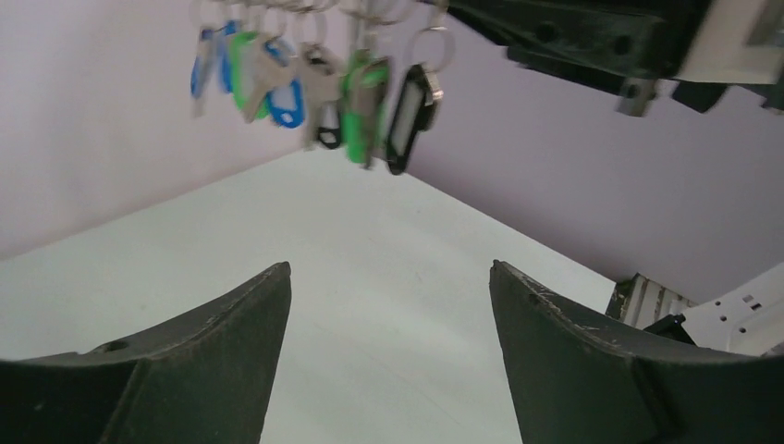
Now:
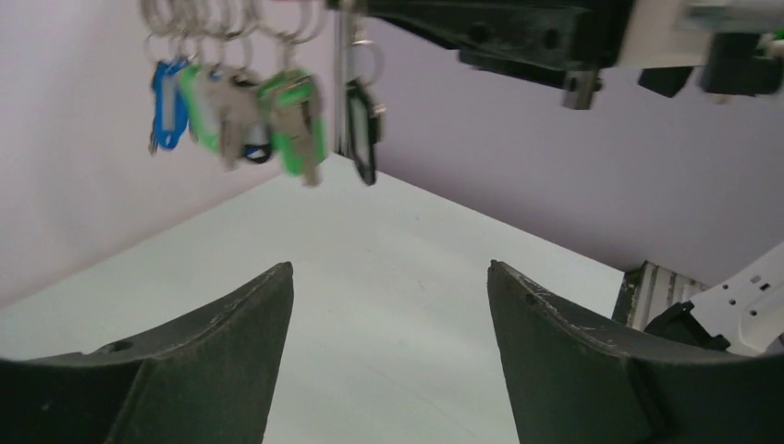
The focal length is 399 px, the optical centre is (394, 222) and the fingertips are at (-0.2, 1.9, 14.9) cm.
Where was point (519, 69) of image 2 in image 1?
[570, 72]
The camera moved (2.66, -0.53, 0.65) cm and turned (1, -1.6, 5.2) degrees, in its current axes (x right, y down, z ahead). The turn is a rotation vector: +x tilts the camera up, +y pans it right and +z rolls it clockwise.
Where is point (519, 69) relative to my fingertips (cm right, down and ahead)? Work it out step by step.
In image 1: (570, 72)
Lens distortion: small
With the camera's turn undone = (570, 72) rotated by (-1, 1.6, -5.2) degrees = (568, 62)
Disparity in x = 568 - 519 = 49 px
Pixels from centre = 568 - 394 = 174 px
Depth = (focal length * move right - pixels from centre * move ahead) / disparity = (399 * 2.66 - 174 * 0.65) / 49 = (1061.34 - 113.1) / 49 = 948.24 / 49 = 19.4 cm
Right of the camera = (x - centre x) * depth / focal length = (519 - 394) * 19.4 / 399 = 6.1 cm
Down from the camera = (y - centre y) * depth / focal length = (69 - 222) * 19.4 / 399 = -7.4 cm
From the fingertips = (right, down, depth) - fingertips = (6.1, -7.4, 19.4) - (-0.2, 1.9, 14.9) = (6.3, -9.3, 4.5) cm
Would closing now pinch that exact spot? no
